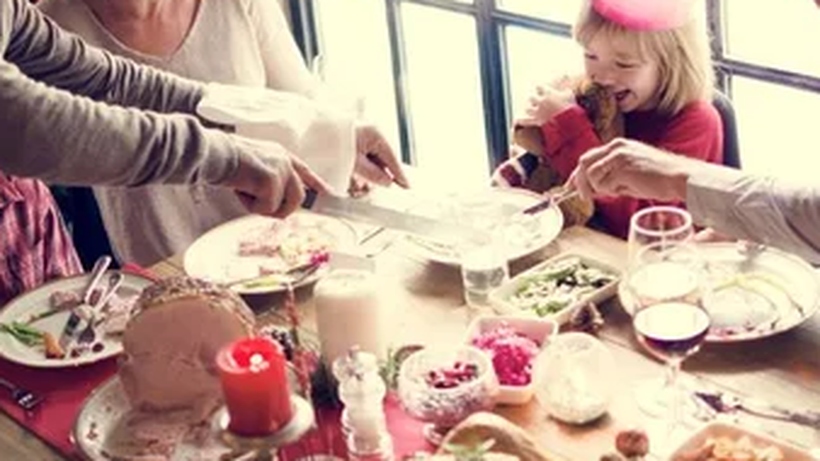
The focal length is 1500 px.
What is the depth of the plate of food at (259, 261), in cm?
262.5
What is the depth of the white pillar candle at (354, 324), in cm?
213.3
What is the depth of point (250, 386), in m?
1.601
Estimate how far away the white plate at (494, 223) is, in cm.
253.1
